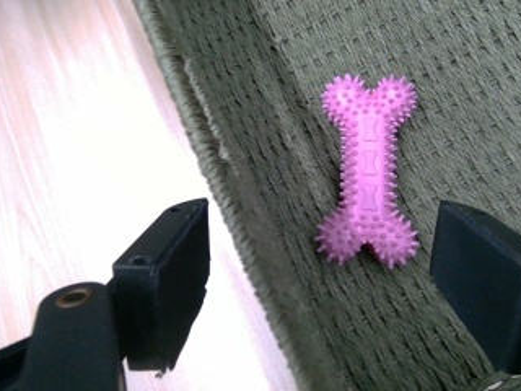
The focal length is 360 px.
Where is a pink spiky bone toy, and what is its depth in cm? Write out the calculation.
Pixel: (367, 111)
Edges: (367, 244), (373, 91)
Apparent size = √((373 - 367)² + (244 - 91)²) = 153 px
True size ≈ 9.3 cm
Distance = focal length · true size / apparent size = 360 · 9.3 / 153 = 21.9 cm
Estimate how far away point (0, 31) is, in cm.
30.9
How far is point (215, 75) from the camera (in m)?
0.27
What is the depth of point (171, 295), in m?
0.07
